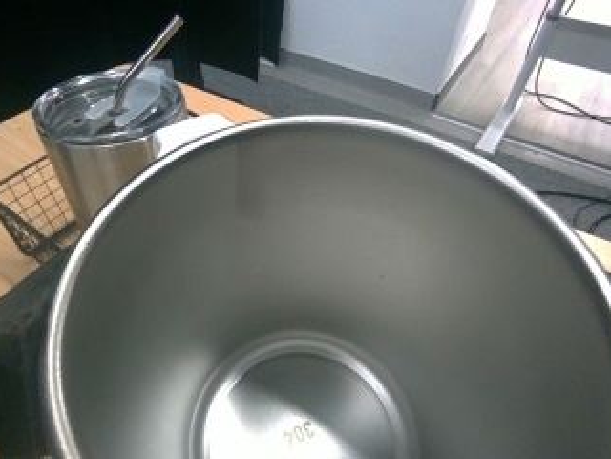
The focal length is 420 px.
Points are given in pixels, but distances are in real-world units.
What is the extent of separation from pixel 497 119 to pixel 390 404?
184.2cm

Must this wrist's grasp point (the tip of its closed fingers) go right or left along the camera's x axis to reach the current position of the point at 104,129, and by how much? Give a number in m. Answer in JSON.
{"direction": "left", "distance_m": 0.109}

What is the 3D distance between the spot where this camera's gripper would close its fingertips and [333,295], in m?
0.014

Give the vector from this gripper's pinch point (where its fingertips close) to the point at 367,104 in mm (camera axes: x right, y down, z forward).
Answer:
(266, -553, 1724)

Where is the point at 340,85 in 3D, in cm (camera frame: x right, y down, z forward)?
(15.9, -67.0, 194.4)

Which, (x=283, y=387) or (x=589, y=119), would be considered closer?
(x=283, y=387)

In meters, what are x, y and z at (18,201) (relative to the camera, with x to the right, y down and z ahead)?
(-0.292, -0.028, 0.397)

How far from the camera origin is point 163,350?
8.9 centimetres

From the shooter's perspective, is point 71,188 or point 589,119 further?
point 589,119

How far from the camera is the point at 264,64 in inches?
81.02

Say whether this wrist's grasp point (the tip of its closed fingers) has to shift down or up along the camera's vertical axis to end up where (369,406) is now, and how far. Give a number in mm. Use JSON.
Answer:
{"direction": "down", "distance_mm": 38}

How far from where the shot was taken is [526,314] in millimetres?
81

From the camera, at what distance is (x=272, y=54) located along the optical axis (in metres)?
2.002

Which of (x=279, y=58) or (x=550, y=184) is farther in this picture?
(x=279, y=58)

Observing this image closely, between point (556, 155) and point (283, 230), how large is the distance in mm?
1847

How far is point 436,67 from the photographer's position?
1.718 m

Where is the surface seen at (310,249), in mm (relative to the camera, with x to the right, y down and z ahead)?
(1, 5, 102)

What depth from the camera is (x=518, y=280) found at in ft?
0.267

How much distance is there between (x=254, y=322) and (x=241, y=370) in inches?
0.51

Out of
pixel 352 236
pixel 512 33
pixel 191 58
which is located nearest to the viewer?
pixel 352 236

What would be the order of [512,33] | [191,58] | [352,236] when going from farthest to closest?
1. [512,33]
2. [191,58]
3. [352,236]

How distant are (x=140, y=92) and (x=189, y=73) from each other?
1425 mm

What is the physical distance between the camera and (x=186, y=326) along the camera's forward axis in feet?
0.308

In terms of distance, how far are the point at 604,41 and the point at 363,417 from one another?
195.8 cm

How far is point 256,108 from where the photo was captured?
1.769 metres

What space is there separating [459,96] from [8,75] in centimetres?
173.3

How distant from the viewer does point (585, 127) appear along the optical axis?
181.7 cm
